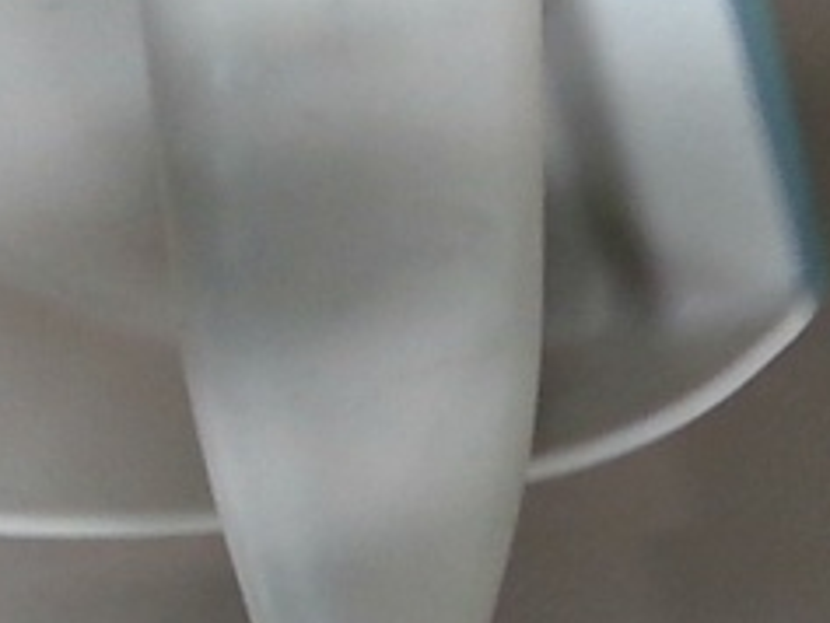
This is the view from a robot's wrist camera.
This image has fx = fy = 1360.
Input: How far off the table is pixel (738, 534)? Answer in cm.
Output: Its height is 0.0 centimeters.
